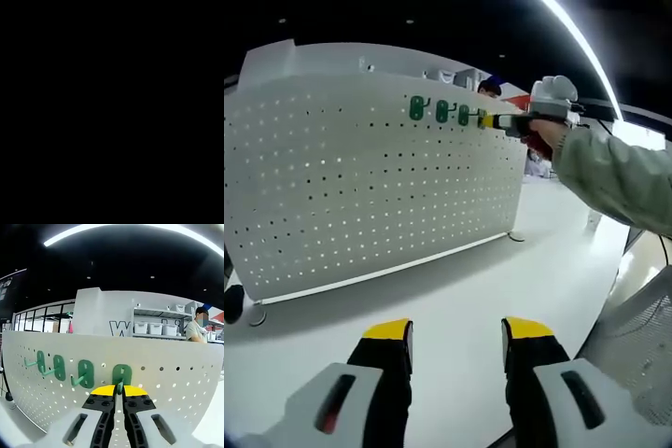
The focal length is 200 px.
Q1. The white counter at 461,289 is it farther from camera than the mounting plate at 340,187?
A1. Yes.

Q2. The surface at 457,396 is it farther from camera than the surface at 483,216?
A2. No.

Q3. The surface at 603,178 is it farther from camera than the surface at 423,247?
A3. No.

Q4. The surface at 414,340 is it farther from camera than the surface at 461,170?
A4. No.

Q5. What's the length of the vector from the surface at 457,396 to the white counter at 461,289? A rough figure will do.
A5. 21 centimetres or so.

